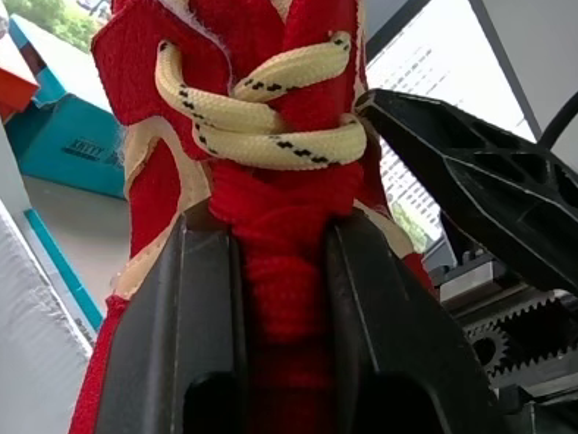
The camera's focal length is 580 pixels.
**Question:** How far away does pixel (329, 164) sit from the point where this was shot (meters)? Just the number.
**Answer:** 0.082

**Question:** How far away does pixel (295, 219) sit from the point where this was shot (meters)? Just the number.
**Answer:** 0.079

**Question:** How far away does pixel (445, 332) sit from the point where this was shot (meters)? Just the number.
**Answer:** 0.068

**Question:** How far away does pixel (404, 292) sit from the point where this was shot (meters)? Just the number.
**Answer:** 0.070

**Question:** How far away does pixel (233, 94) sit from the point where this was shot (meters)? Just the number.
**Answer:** 0.082

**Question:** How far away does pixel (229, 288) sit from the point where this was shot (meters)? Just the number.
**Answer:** 0.068

